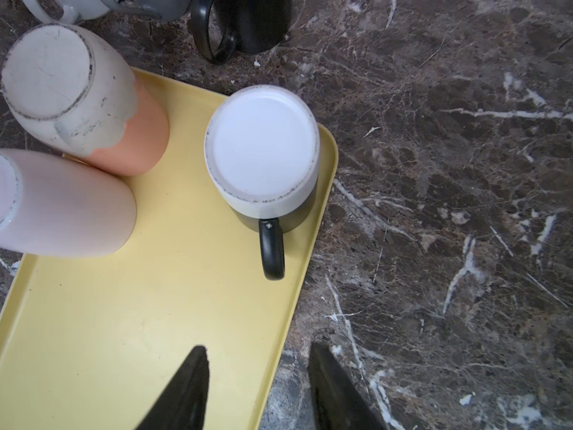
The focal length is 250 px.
[request] whats the distance to the yellow tray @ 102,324 from the gripper fingers
Options: 22 cm | 48 cm
[reply] 22 cm
[request] whats the distance to the black mug @ 256,22 from the gripper fingers
Options: 15 cm | 45 cm | 26 cm | 78 cm
[reply] 26 cm
